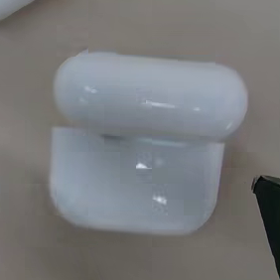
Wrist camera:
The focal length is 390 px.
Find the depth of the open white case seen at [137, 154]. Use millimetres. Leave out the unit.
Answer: 103
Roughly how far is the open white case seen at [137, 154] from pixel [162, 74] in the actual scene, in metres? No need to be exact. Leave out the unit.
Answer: 0.02
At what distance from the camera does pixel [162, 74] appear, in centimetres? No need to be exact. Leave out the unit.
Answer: 9
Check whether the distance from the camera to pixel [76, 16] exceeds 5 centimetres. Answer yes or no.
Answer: yes
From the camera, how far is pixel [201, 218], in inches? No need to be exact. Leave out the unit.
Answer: 4
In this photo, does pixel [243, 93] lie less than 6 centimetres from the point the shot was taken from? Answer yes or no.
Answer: no
